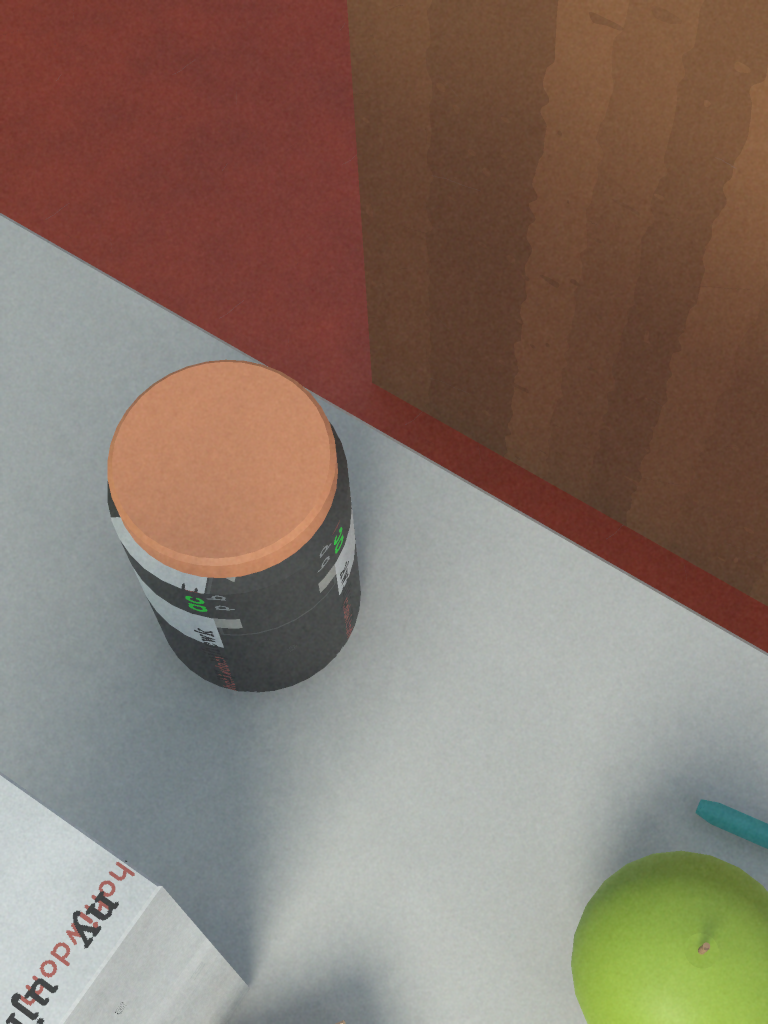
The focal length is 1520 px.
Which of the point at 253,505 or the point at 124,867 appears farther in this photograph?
the point at 253,505

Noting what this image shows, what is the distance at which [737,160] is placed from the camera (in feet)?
3.159

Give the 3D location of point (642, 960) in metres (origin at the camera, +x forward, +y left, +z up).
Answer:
(0.522, -0.089, -0.154)

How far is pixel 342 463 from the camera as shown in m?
0.547

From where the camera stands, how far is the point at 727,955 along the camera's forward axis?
1.702 feet

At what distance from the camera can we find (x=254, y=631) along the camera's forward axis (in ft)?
1.854

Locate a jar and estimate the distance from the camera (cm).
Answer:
(238, 522), 51.8 cm

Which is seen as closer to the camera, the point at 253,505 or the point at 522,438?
the point at 253,505

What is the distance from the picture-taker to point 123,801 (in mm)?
621

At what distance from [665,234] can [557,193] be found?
0.288 feet

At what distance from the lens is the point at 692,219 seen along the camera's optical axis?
1038mm

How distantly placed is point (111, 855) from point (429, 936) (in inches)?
9.18

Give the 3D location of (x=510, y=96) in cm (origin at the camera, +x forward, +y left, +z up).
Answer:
(104.4, -8.7, 28.5)

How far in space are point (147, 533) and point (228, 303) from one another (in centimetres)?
111.7

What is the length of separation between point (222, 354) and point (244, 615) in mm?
193

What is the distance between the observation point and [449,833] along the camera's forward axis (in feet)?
2.009

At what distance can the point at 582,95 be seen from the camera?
99.9 centimetres

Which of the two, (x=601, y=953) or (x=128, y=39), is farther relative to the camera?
(x=128, y=39)
